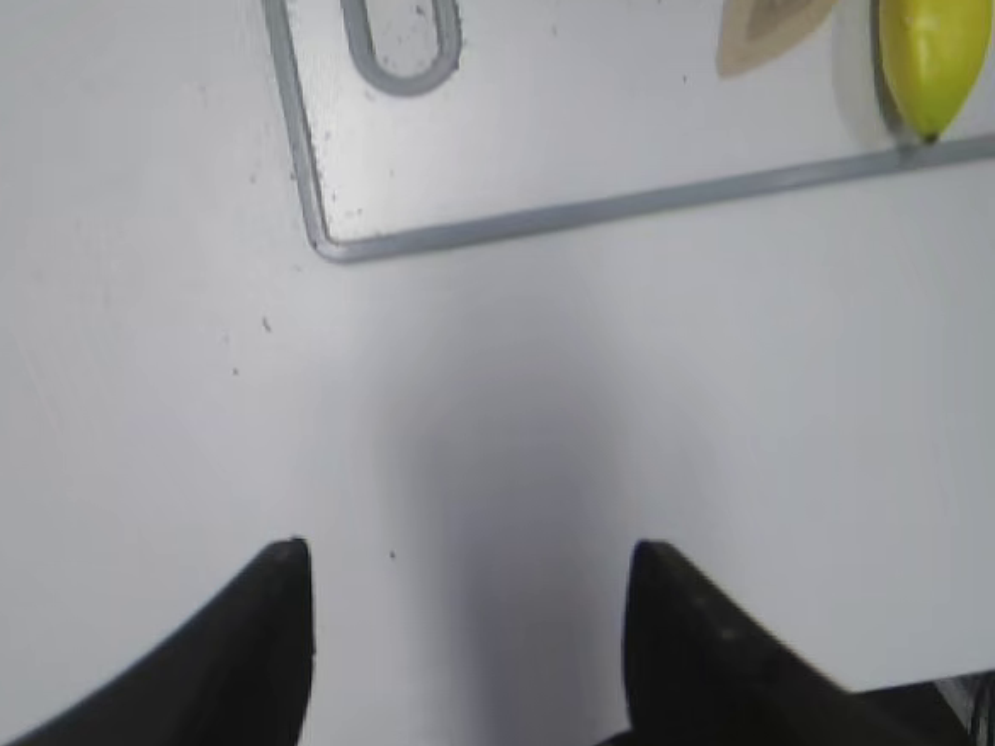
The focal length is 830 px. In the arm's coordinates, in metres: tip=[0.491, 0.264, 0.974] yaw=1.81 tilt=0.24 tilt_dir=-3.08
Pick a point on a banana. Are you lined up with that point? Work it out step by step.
Banana: at (932, 41)
Going straight down, the gripper lands at: (440, 406)
Gap right in the image ≈ 0.158 m
Gap up in the image ≈ 0.126 m
Image right, in the arm's axes = (cos(yaw), sin(yaw)) = (cos(1.81), sin(1.81)) = (-0.237, 0.972)
Image up, in the arm's axes = (-sin(yaw), cos(yaw)) = (-0.972, -0.237)
Move = gap right × image right + gap up × image up = 0.158 × (-0.237, 0.972) + 0.126 × (-0.972, -0.237) = (-0.160, 0.124) m
New position = tip + move = (0.491, 0.264) + (-0.160, 0.124) = (0.331, 0.388) m
Length of the move = √((-0.160)² + 0.124²) = 0.202 m
Lined up (within 0.02 m)? 0.202 ≥ 0.02, so no
